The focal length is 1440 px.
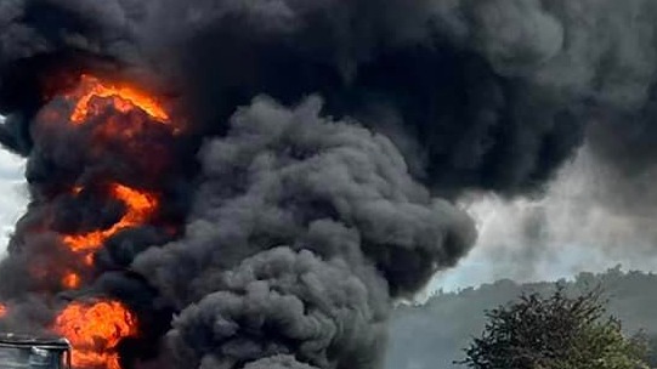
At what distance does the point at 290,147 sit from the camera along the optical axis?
27.6 metres

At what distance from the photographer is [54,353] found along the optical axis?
30.1 meters

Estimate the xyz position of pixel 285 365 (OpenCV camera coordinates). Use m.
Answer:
(-0.70, 2.97, 23.54)

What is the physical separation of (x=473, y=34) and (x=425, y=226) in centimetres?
501

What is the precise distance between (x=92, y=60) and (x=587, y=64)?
13.2m

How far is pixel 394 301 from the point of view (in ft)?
94.5

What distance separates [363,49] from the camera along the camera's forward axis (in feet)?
97.9

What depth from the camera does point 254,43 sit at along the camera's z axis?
99.0 feet

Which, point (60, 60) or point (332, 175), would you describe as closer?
point (332, 175)

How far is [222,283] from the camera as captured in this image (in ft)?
84.2

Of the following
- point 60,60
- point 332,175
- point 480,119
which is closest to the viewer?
point 332,175

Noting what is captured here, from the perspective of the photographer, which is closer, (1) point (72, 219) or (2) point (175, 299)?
(2) point (175, 299)

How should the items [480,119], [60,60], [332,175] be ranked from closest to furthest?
[332,175] → [480,119] → [60,60]

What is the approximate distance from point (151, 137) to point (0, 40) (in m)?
5.90

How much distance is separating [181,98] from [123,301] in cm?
507

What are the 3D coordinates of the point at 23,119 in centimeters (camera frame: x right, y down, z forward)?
(-828, -177, 3910)

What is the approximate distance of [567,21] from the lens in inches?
1201

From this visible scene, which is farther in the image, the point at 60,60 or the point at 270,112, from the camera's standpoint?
the point at 60,60

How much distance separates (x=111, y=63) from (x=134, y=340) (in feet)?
26.7

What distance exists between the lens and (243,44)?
3026 cm

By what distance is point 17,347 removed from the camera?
30.0 meters

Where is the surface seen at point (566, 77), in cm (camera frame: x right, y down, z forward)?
(501, -226, 3063)

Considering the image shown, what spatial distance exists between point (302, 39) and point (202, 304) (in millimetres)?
7143
